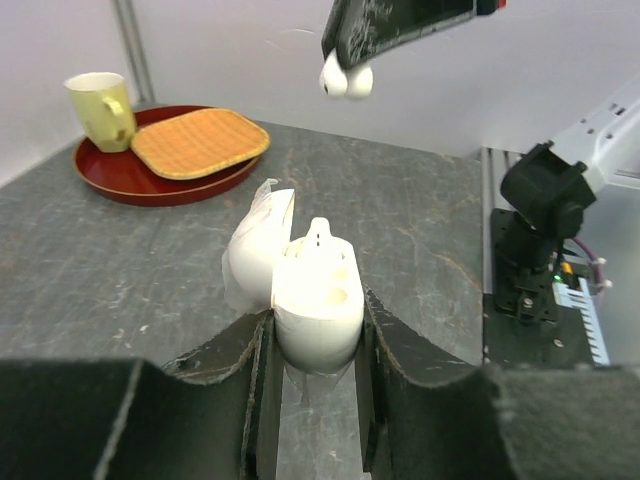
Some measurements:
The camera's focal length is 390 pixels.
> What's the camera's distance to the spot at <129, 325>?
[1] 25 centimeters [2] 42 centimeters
2
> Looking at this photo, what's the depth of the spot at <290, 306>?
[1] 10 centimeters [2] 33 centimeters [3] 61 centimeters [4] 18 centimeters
1
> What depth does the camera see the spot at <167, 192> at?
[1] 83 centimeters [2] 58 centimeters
2
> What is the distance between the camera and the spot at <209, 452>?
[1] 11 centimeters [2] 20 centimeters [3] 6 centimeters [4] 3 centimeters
3
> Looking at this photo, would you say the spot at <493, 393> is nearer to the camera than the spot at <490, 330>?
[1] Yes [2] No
1
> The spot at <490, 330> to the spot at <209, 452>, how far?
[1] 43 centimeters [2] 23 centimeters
1
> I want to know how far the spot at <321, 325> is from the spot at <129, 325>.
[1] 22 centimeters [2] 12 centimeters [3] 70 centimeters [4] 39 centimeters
4
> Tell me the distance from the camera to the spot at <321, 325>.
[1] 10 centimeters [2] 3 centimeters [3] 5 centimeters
1
